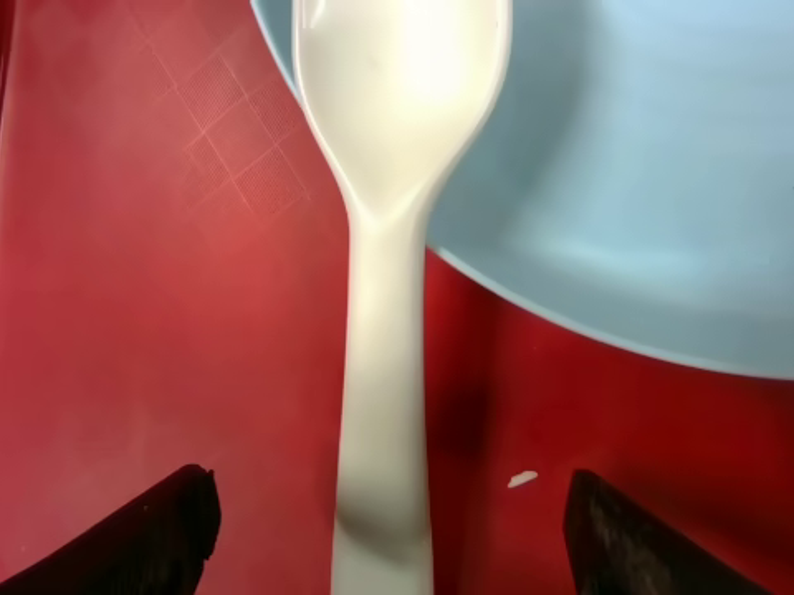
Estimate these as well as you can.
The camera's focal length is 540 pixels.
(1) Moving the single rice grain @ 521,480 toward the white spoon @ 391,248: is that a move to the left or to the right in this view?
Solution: left
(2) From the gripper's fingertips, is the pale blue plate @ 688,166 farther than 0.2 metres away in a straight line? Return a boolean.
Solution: false
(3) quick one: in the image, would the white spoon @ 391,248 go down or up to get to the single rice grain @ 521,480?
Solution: down
